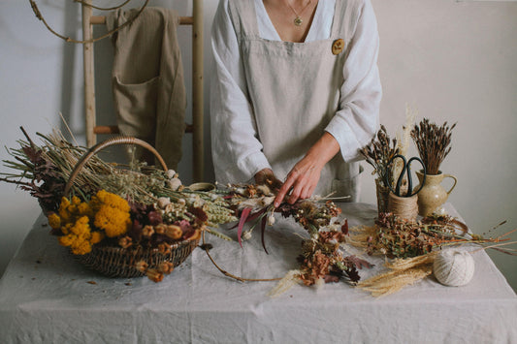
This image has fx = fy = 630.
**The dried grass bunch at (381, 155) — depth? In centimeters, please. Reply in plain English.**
The dried grass bunch at (381, 155) sits 173cm from the camera.

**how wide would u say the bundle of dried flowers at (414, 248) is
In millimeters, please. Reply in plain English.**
The breadth of the bundle of dried flowers at (414, 248) is about 148mm.

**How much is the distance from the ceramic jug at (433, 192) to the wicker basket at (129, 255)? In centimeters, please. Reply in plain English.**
The ceramic jug at (433, 192) and the wicker basket at (129, 255) are 84cm apart.

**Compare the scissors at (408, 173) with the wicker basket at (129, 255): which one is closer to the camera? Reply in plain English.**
Of the scissors at (408, 173) and the wicker basket at (129, 255), the lower depth value goes to the wicker basket.

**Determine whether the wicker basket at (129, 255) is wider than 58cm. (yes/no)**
No.

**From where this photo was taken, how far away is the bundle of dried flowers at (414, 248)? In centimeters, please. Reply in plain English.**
The distance from the camera to the bundle of dried flowers at (414, 248) is 157cm.

